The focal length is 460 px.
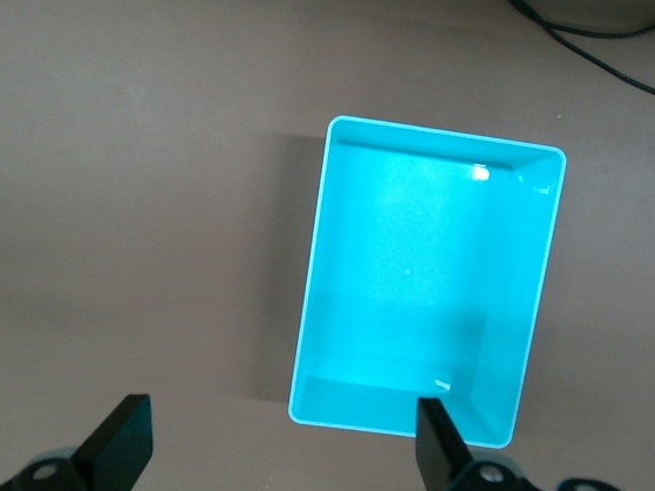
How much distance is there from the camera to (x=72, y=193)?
21.44 inches

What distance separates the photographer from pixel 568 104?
1.808 ft

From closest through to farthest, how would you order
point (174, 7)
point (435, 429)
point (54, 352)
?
point (435, 429), point (174, 7), point (54, 352)

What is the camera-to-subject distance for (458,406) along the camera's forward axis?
0.551 meters

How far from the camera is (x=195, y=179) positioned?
547 mm

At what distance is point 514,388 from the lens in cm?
49.4

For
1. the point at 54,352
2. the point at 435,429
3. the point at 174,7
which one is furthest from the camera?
the point at 54,352

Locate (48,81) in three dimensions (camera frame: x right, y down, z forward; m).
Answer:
(-0.334, -0.197, 0.530)

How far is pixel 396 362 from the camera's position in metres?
0.575

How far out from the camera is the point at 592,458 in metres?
0.598

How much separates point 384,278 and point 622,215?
1.005 ft

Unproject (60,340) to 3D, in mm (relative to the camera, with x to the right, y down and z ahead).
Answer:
(-338, 120, 562)

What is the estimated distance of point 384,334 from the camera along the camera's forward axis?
1.874 feet

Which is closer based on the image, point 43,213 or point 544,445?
point 43,213

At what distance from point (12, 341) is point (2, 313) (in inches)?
1.48

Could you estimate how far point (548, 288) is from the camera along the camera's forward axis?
573mm

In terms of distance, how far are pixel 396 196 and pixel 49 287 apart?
1.461 ft

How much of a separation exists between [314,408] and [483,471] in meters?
0.418

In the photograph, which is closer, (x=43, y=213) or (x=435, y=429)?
(x=435, y=429)

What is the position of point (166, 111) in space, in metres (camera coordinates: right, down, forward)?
(-0.193, -0.161, 0.538)

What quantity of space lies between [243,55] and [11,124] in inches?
11.54

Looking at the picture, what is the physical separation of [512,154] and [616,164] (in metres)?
0.172
